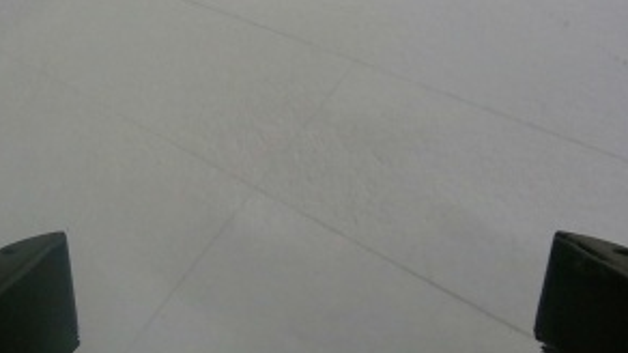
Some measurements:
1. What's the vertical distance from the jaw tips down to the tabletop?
The drop is 0.084 metres.
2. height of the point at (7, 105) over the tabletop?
It's 0.000 metres up.
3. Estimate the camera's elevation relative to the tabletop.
It's 0.186 metres up.
